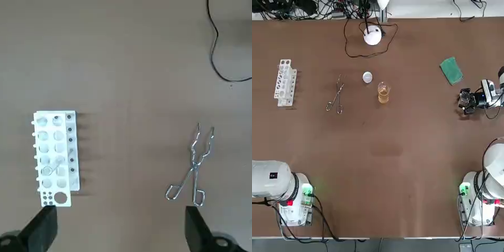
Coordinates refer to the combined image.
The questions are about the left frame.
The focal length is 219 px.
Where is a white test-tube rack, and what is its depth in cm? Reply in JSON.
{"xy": [56, 157], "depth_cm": 49.2}
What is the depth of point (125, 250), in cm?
64.7
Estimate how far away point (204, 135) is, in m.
0.586
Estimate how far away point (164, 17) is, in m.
0.530
